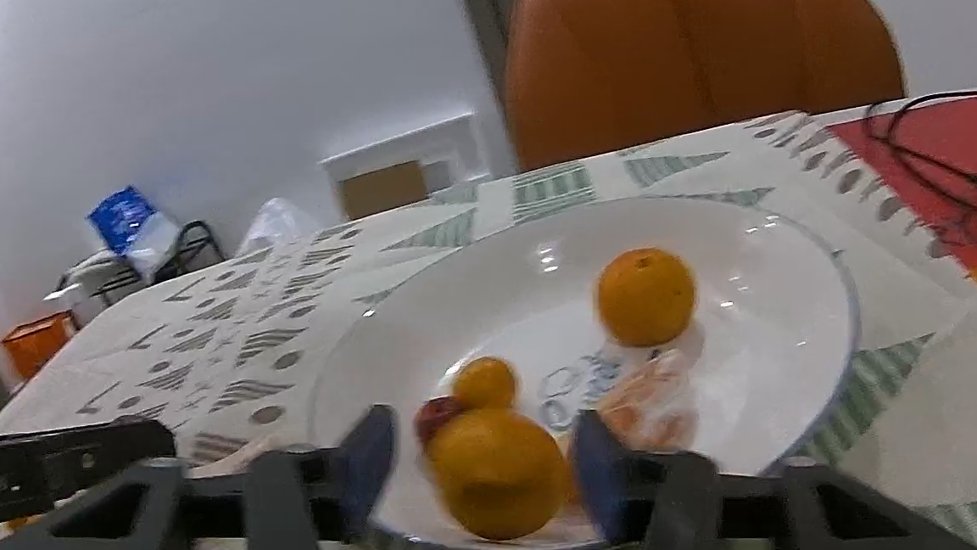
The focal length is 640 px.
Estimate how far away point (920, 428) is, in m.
0.169
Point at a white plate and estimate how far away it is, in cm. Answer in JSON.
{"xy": [771, 335], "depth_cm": 22.1}
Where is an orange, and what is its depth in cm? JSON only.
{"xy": [644, 293], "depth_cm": 24.7}
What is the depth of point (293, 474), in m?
0.085
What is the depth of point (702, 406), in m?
0.217
